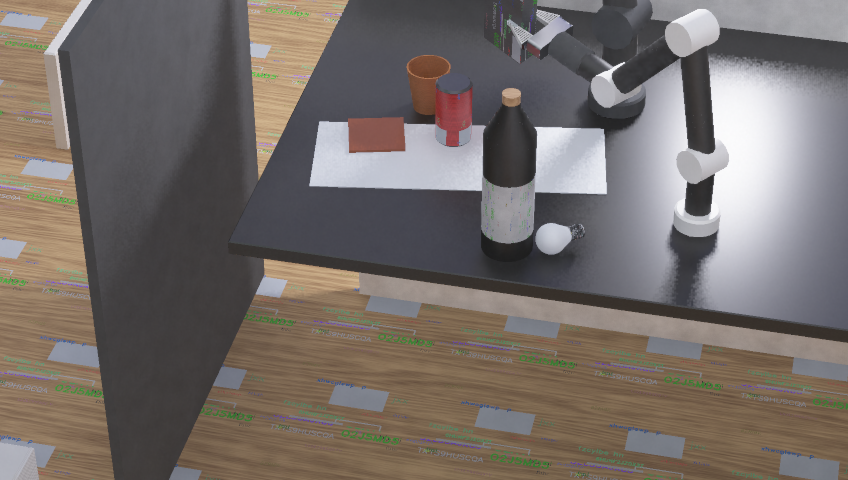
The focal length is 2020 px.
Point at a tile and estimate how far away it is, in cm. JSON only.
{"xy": [376, 135], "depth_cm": 367.5}
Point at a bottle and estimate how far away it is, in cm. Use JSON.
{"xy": [508, 181], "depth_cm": 328.9}
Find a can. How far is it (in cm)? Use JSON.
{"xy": [453, 110], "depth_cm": 360.0}
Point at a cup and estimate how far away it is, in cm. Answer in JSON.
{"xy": [425, 81], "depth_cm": 368.0}
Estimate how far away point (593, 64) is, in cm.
352.6
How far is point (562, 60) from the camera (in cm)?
355.9
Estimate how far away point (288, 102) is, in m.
5.230
